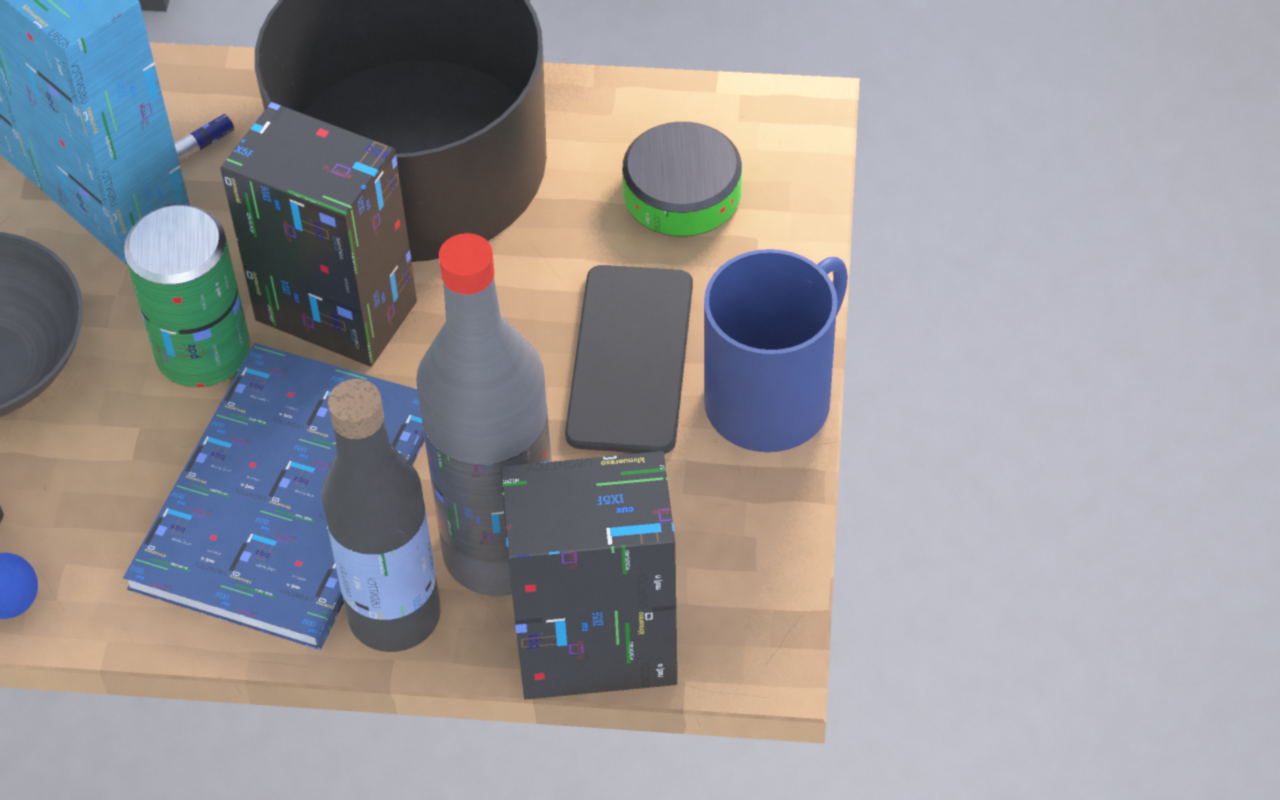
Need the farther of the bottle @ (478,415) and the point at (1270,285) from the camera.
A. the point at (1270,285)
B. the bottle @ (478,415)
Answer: A
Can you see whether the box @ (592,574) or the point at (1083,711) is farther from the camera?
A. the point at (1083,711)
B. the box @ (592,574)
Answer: A
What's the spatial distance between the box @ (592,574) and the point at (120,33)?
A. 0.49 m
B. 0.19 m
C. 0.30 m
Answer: A
